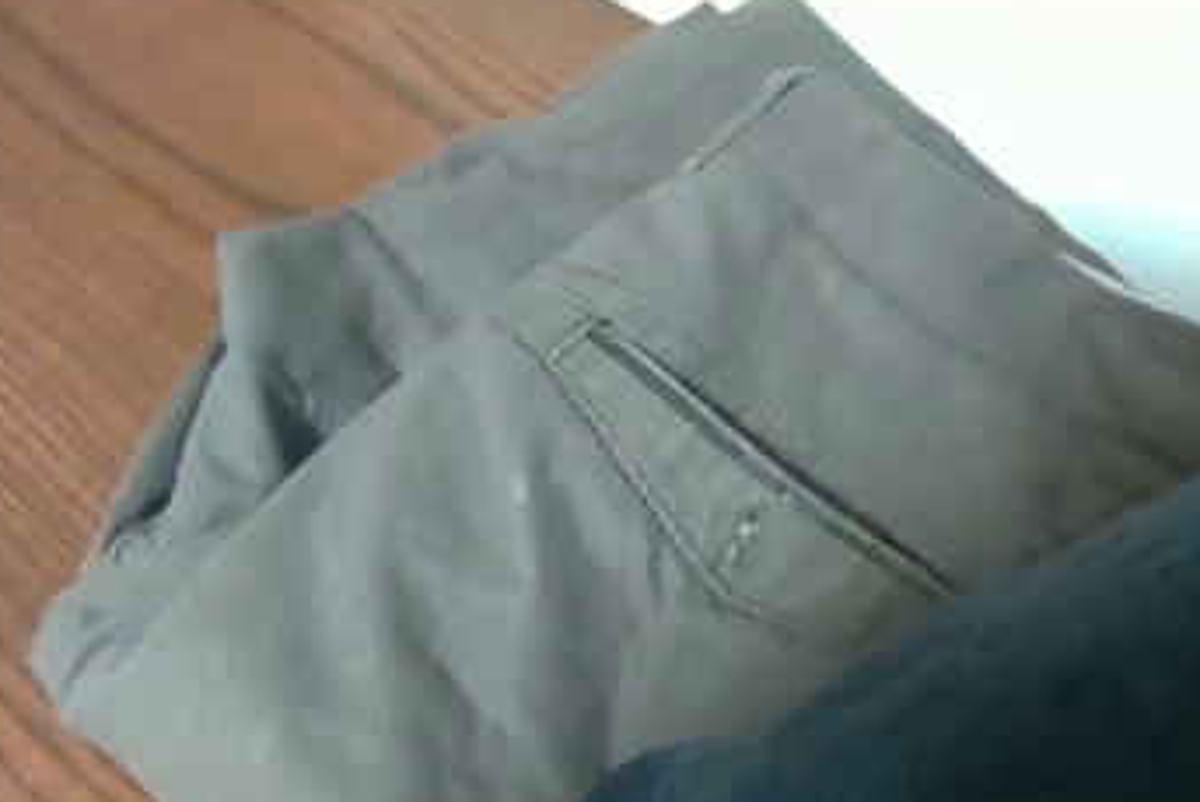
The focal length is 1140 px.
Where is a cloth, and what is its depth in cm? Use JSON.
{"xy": [687, 383], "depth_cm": 25.8}
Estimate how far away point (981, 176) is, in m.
0.30
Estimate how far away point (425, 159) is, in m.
0.33
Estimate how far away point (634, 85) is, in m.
0.33
